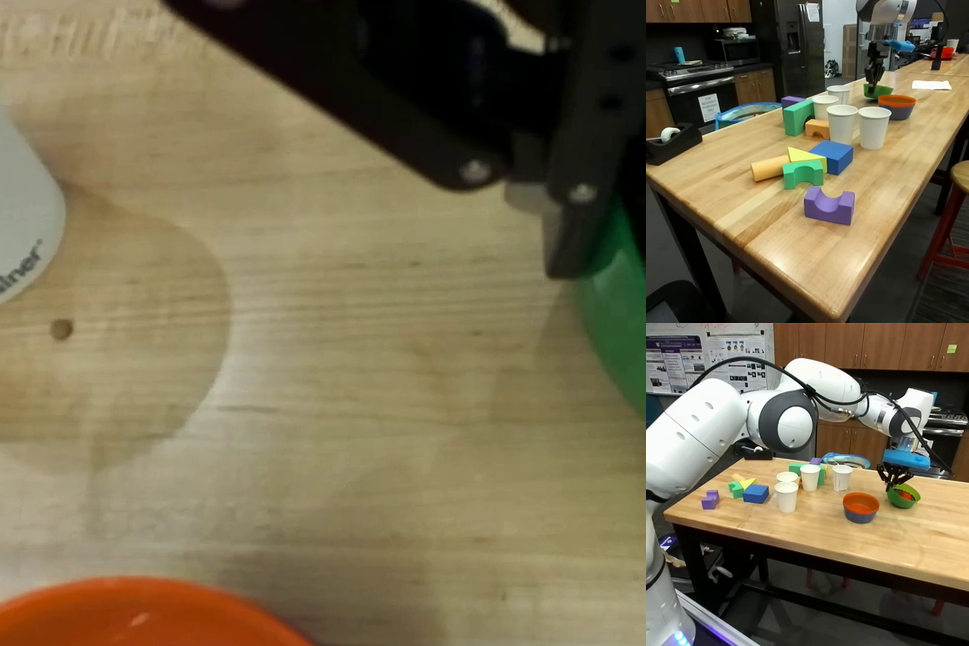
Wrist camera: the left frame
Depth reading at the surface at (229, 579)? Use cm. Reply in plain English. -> Roughly 20.7 cm.
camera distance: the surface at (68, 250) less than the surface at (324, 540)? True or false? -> false
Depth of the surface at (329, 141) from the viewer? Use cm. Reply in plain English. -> I'd say 24.5 cm.
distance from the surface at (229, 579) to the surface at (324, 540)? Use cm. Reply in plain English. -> It's about 2.7 cm.
